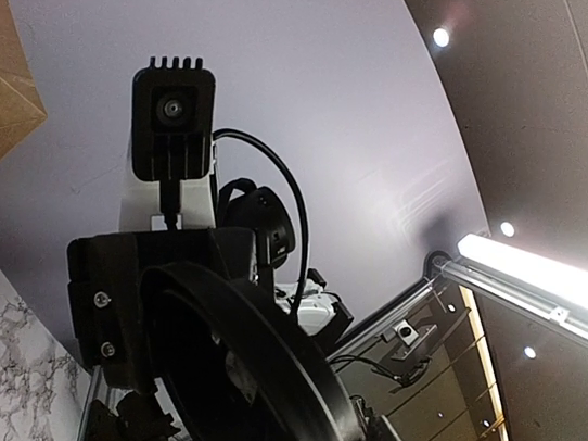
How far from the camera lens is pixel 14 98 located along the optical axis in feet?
0.871

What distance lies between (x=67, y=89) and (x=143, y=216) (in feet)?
1.728

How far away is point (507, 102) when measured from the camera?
5.547 ft

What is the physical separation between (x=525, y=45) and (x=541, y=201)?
928 millimetres

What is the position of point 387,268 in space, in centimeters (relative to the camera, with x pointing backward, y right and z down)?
(-78.6, 20.7, 10.6)

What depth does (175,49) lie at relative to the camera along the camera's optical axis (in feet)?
1.880

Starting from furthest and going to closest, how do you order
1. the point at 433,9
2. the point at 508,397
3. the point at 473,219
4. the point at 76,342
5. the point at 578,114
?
the point at 508,397
the point at 433,9
the point at 578,114
the point at 473,219
the point at 76,342

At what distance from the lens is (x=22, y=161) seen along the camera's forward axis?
0.517 meters

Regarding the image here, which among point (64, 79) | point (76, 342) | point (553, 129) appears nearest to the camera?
point (64, 79)

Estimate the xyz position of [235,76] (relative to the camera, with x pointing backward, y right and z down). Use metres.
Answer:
(-0.616, -0.105, -0.256)

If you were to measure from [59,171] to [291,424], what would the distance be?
63.9 centimetres

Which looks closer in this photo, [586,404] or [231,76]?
[231,76]

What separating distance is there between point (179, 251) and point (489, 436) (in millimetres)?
5184

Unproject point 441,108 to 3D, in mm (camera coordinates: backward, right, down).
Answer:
(-756, 327, -257)

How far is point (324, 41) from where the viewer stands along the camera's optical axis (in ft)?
2.138

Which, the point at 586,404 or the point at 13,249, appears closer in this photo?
the point at 13,249

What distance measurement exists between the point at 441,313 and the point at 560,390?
2888mm

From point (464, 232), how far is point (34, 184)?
933 mm

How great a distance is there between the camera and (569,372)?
2.224 meters

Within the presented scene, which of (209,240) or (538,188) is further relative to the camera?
(538,188)

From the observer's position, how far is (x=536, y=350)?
8.457 ft

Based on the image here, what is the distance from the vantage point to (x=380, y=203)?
0.751 meters

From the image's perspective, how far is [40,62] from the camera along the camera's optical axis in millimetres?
498
